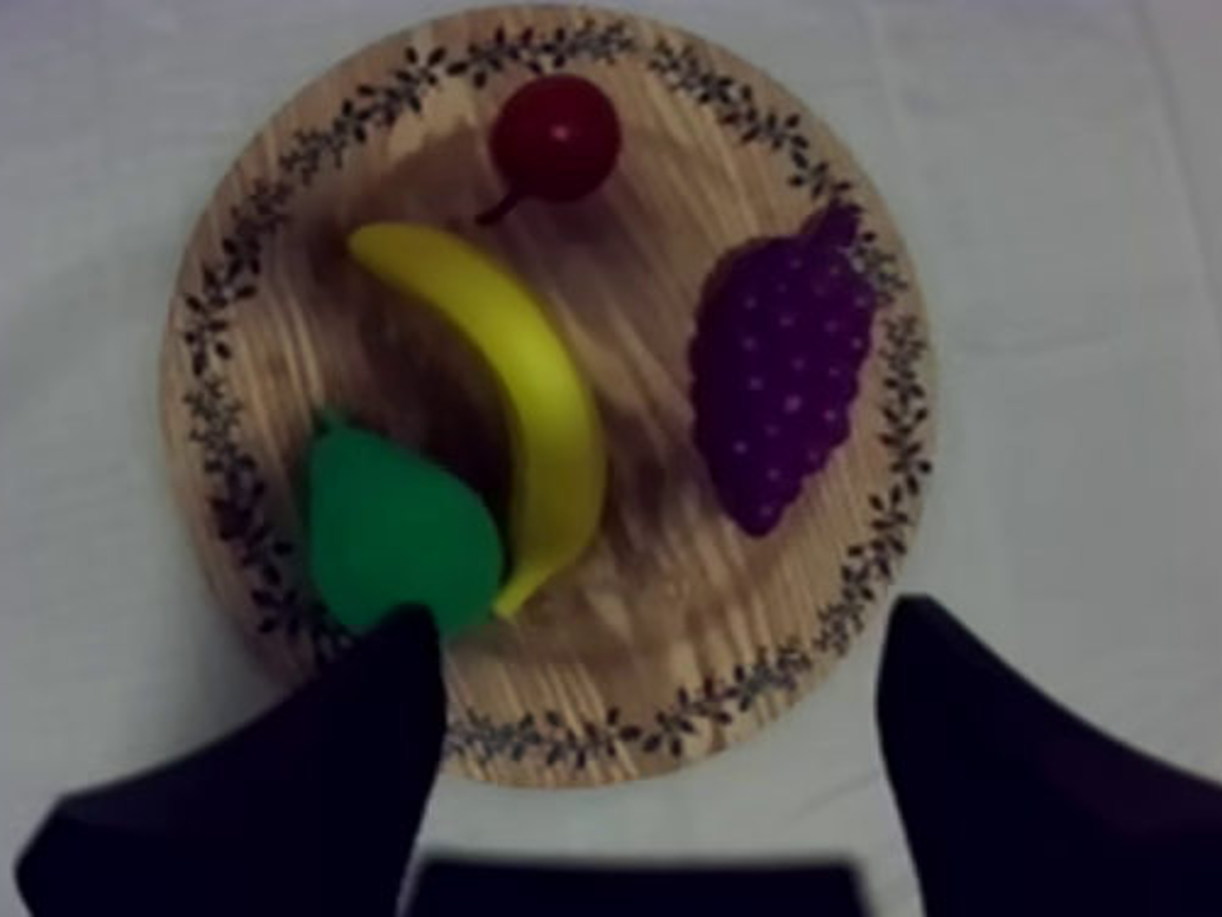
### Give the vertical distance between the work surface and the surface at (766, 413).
4.0cm.

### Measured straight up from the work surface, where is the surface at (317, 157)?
0.0cm.

